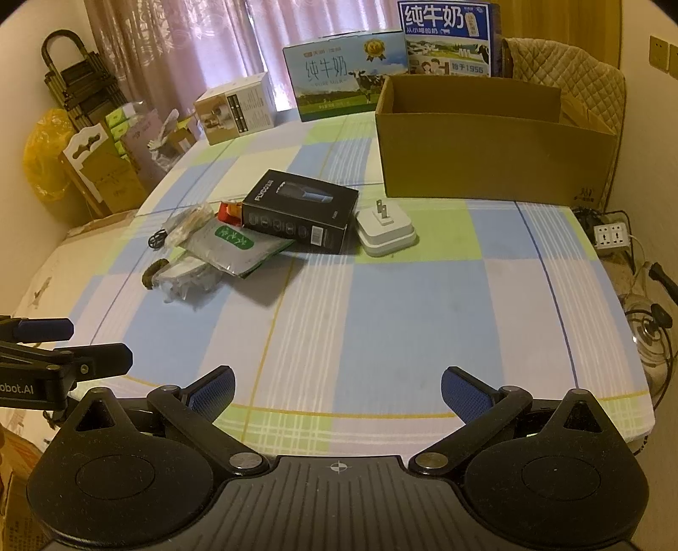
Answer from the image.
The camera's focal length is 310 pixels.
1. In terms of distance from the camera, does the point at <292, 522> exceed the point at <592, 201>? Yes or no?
No.
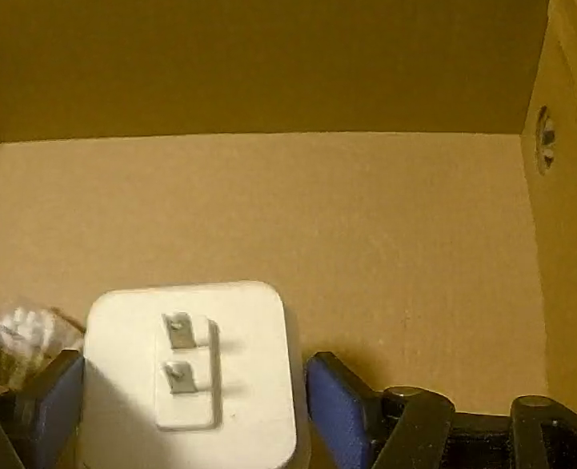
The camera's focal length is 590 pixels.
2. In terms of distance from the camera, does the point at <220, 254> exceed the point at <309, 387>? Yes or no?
Yes.
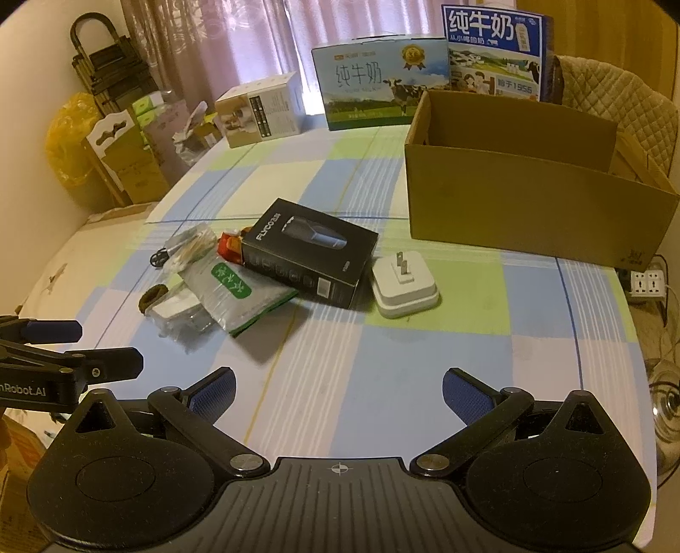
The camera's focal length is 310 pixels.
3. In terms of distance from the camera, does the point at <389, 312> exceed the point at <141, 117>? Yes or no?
No.
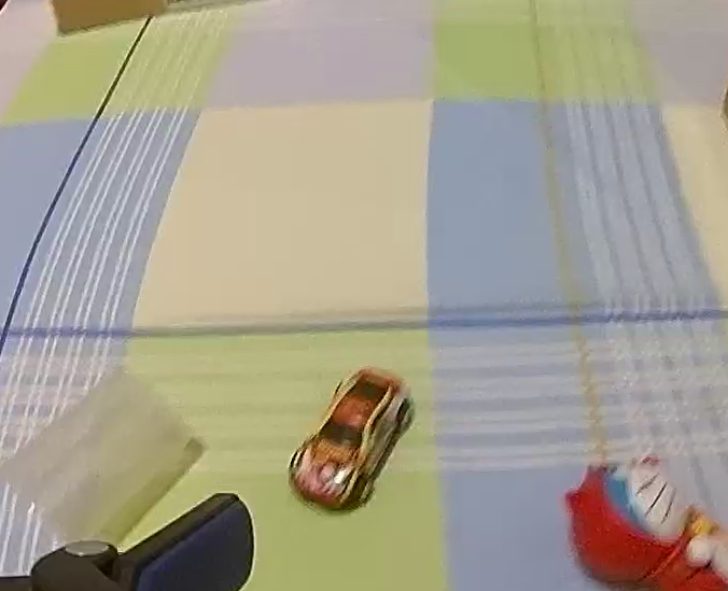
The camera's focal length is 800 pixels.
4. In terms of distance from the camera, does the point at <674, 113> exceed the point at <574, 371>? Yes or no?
Yes.
